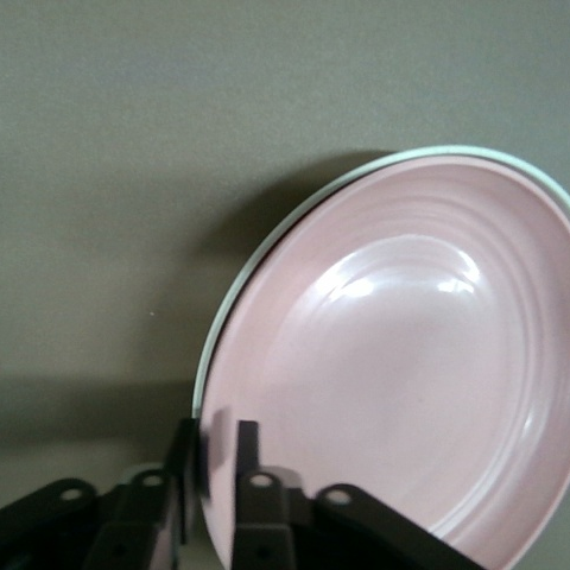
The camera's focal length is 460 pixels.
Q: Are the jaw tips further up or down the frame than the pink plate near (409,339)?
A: Down.
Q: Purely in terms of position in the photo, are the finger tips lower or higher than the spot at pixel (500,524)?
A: Higher.
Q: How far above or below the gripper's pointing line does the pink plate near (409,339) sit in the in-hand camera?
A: Up 1.7 in.
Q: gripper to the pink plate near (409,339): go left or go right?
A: Right.
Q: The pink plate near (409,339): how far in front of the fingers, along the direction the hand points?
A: 0.4 in.
